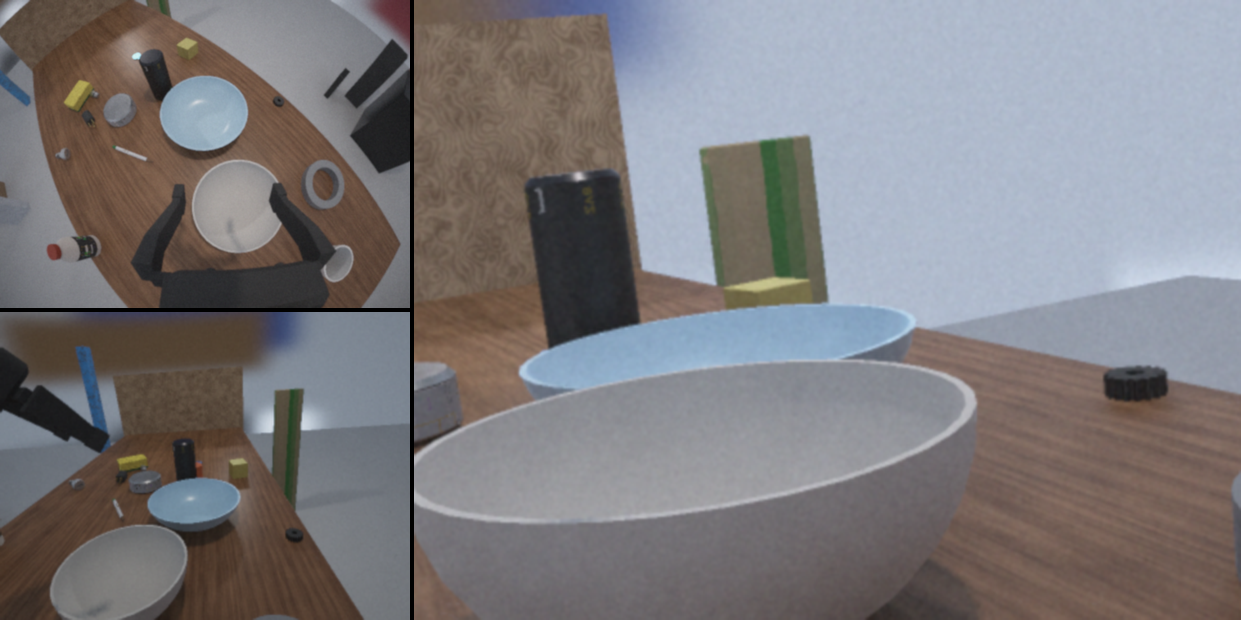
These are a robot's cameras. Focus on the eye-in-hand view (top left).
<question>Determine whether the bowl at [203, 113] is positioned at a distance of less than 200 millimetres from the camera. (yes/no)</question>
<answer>No</answer>
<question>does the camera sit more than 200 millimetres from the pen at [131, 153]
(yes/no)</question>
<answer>Yes</answer>
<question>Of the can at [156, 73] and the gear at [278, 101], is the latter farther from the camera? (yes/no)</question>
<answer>Yes</answer>
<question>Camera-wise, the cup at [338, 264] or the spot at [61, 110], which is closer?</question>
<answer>The cup at [338, 264]</answer>
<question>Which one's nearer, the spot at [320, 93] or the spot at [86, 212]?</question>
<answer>The spot at [86, 212]</answer>
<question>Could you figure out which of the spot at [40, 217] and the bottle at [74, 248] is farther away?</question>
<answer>The spot at [40, 217]</answer>
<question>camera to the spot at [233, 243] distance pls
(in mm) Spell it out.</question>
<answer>Three hundred twelve millimetres</answer>
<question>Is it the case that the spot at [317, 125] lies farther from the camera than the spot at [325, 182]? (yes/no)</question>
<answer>Yes</answer>
